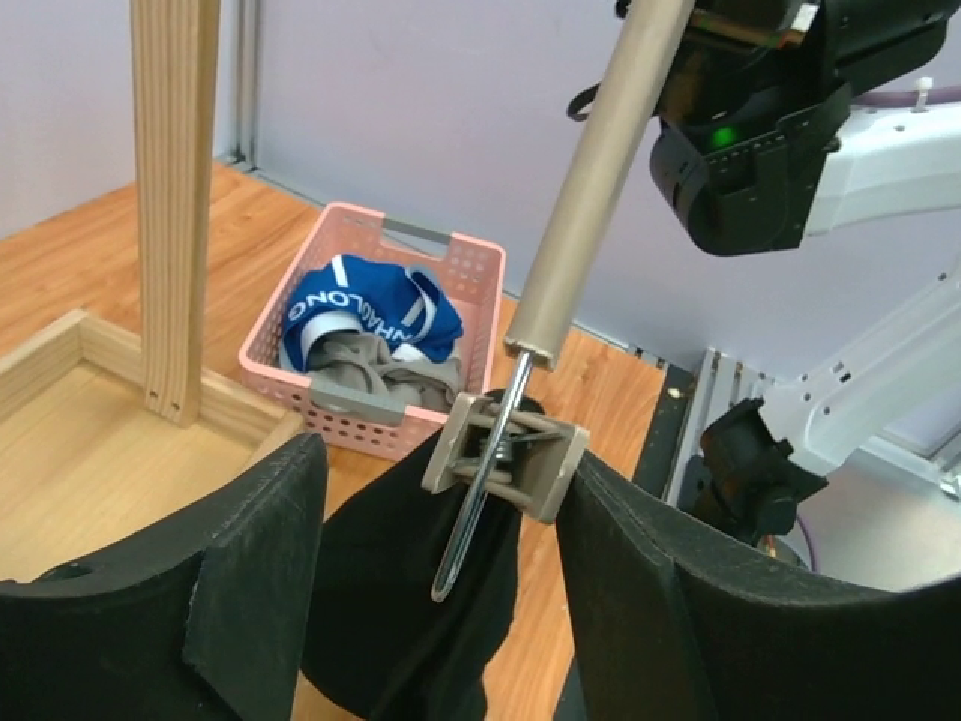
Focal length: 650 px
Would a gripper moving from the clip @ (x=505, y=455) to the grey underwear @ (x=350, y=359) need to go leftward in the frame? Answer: yes
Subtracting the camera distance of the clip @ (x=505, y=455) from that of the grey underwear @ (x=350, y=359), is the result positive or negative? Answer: positive
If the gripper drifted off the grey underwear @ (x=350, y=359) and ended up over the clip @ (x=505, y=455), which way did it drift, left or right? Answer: right
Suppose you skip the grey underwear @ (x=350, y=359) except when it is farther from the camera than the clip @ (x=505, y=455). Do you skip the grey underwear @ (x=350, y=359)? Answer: no
